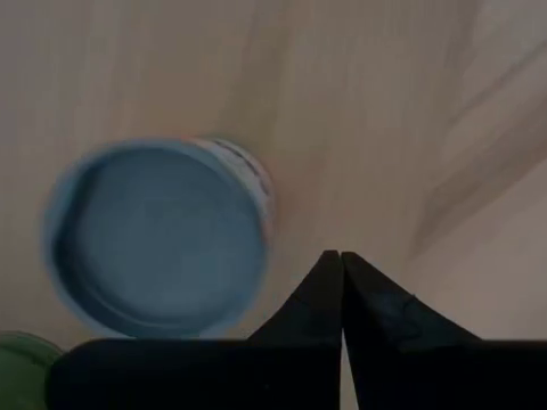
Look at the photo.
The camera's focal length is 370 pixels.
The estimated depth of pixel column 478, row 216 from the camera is 0.20 metres.
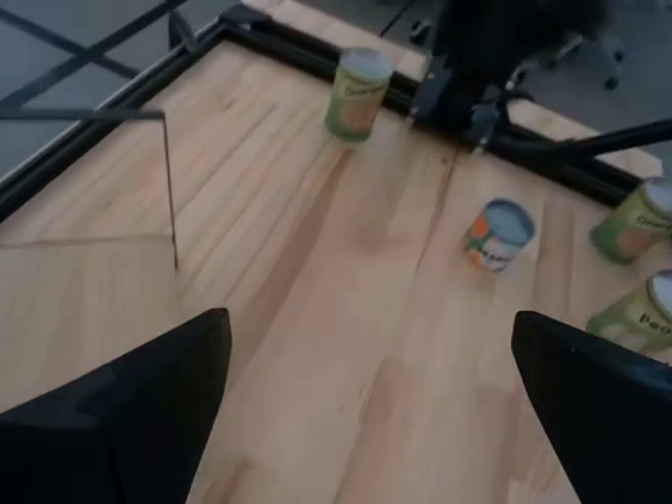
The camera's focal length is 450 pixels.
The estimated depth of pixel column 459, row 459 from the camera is 0.40 metres.
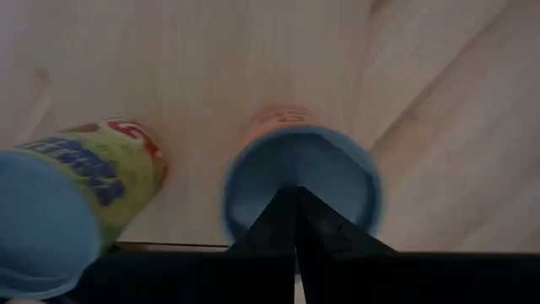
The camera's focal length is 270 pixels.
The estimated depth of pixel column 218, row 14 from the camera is 0.16 metres.
